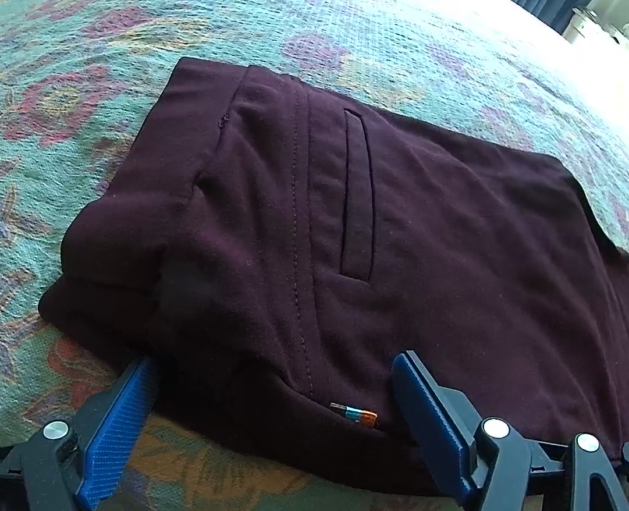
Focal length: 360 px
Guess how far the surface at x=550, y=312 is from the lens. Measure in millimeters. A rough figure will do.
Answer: 155 mm
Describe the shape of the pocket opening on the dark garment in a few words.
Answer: long, narrow rectangle
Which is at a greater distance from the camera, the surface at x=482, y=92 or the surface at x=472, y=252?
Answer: the surface at x=482, y=92
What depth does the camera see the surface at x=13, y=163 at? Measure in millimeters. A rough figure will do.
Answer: 124 mm
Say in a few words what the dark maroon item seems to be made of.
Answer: soft knit fabric
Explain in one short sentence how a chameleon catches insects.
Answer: A chameleon catches insects by shooting out its long, sticky tongue.
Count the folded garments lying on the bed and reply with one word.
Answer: One
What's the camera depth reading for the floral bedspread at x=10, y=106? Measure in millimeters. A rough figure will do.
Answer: 139 mm
